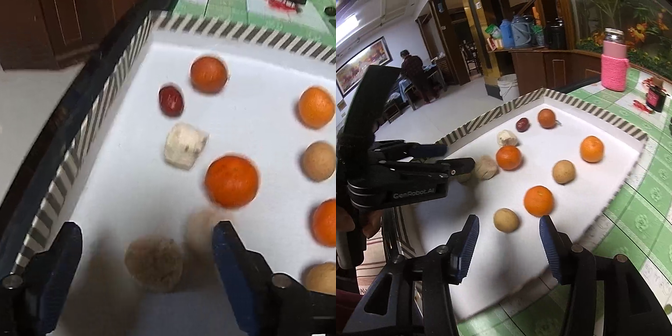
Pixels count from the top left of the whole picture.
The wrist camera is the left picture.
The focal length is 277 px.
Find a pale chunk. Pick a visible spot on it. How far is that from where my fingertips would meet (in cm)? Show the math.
Where the fingertips would meet: at (146, 227), depth ≈ 13.1 cm
Pale chunk: at (185, 145), depth ≈ 16.5 cm
Ahead = object depth − fingertip depth = 16.5 − 13.1 = 3.4 cm
Right of the fingertips ≈ 2.3 cm
Down from the fingertips ≈ -4.1 cm
Distance = √(ahead² + right² + down²) = √(3.4² + 2.3² + (-4.1)²) = 5.8 cm
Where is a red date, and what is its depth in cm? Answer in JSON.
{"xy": [171, 100], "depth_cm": 20.2}
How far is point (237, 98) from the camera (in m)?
0.221
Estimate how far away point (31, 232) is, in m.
0.118
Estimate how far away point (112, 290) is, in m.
0.134
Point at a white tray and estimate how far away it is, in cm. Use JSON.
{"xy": [276, 239], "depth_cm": 14.8}
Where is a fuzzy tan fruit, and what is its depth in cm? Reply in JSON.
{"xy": [154, 264], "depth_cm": 12.9}
